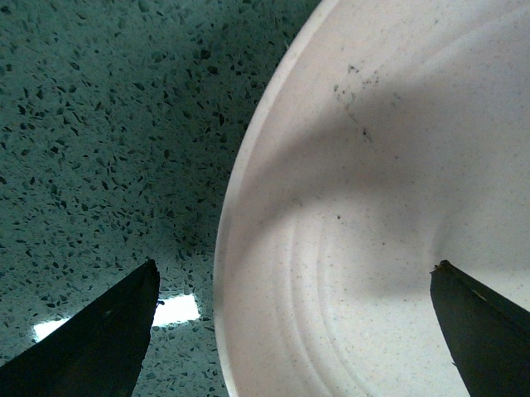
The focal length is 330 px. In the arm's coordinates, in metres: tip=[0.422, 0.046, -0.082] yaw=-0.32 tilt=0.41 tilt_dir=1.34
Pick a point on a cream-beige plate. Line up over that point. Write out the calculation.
Cream-beige plate: at (382, 167)
Spot straight below the gripper: (293, 269)
Gap right in the image ≈ 0.027 m
Gap up in the image ≈ 0.033 m
Image right, in the arm's axes = (cos(yaw), sin(yaw)) = (cos(-0.32), sin(-0.32)) = (0.949, -0.315)
Image up, in the arm's axes = (-sin(yaw), cos(yaw)) = (0.315, 0.949)
Move = gap right · image right + gap up · image up = 0.027 · (0.949, -0.315) + 0.033 · (0.315, 0.949) = (0.036, 0.023) m
Goal = tip + move = (0.422, 0.046) + (0.036, 0.023) = (0.458, 0.069) m
Distance to move = √(0.036² + 0.023²) = 0.043 m
Lined up already (within 0.02 m)? 0.043 ≥ 0.02, so no
